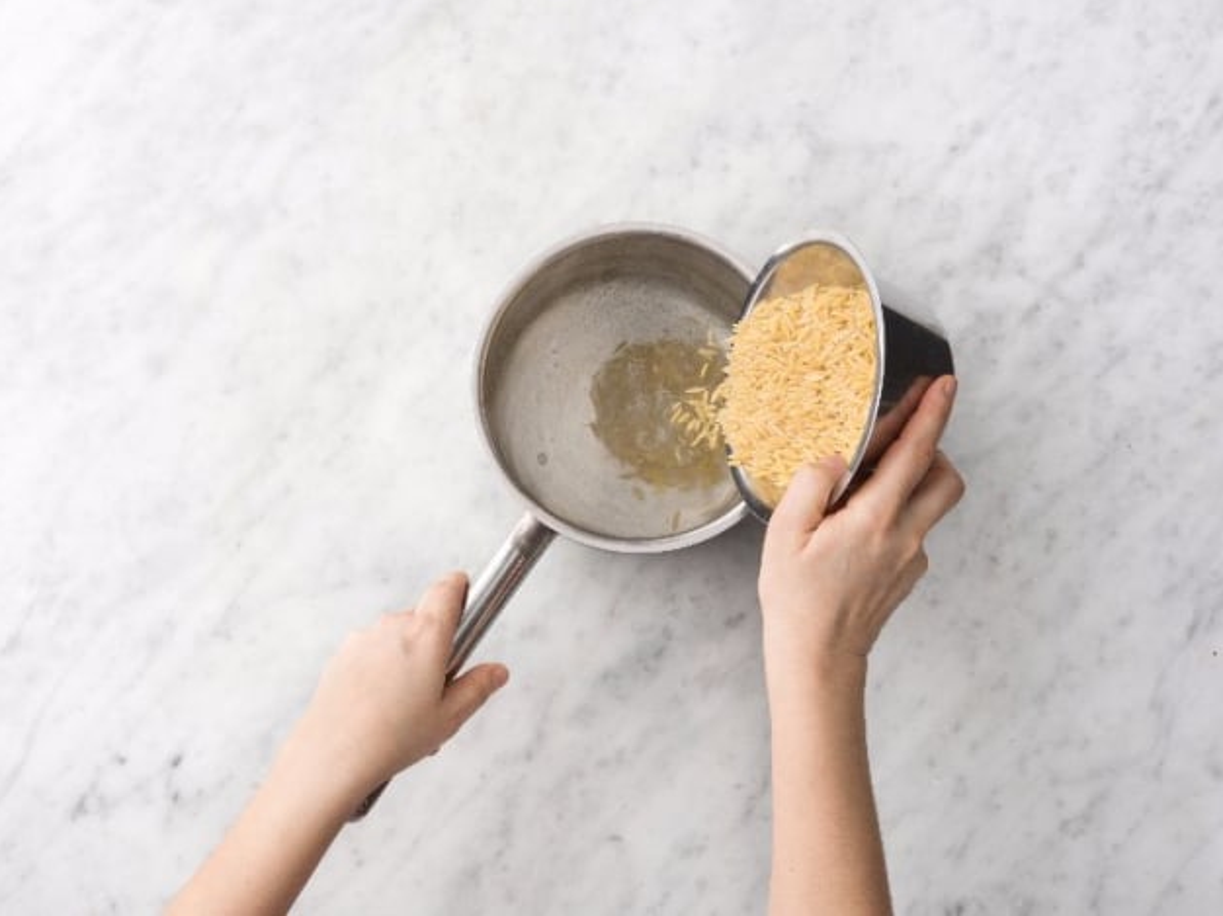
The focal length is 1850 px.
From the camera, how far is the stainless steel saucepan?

Seen from the camera, the stainless steel saucepan lies at a depth of 987 mm.

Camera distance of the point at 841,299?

The distance between the lens and the point at 841,299 is 879 mm.

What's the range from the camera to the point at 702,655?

From the lens, the point at 702,655 is about 981 mm away.

